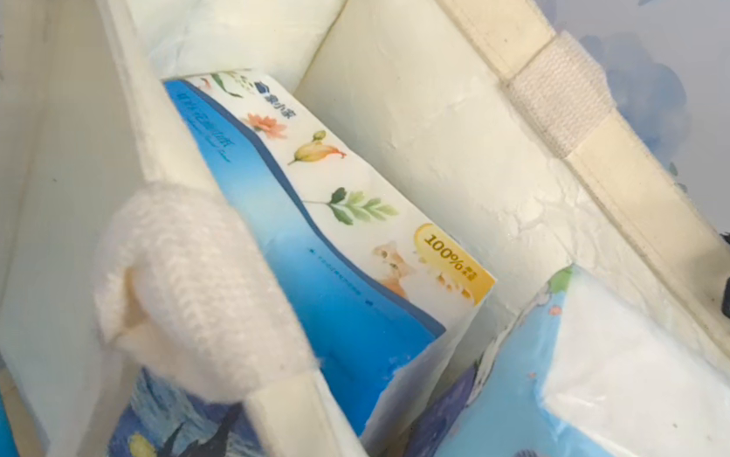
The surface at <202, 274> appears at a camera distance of 9.9cm.
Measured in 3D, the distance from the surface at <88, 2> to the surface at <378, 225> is 10.5cm.
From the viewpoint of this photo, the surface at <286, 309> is 10.2cm away.
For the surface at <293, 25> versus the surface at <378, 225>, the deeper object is the surface at <293, 25>.
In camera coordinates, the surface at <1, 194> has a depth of 18.9cm.
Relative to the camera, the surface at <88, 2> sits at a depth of 12.5cm.
